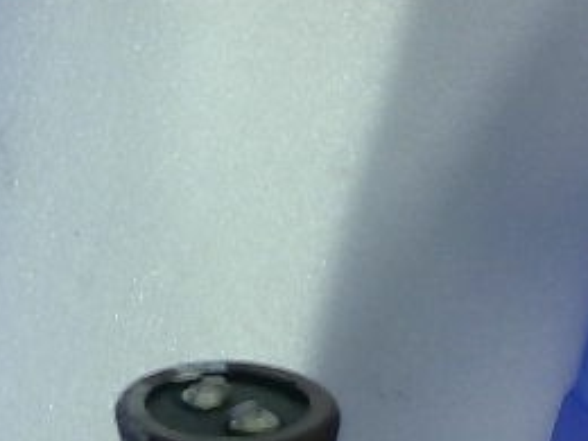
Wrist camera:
Input: The point at (23, 191) and the point at (249, 387): which one is nearer to the camera? Answer in JSON.
Output: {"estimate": "point at (249, 387)"}
Input: Assess if the point at (329, 424) is at a larger distance from the camera than the point at (494, 410). Answer in JSON.
Output: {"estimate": false}
Input: Let me know the depth of the point at (374, 292). (Unit: centimeters) Answer in JSON.
Output: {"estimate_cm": 30.1}
Input: Report the depth value at the point at (193, 23). (Unit: centimeters) Answer in JSON.
Output: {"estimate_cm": 26.9}
Input: What's the camera's distance to the point at (335, 127), in centimeters? Answer in JSON.
Output: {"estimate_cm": 28.6}
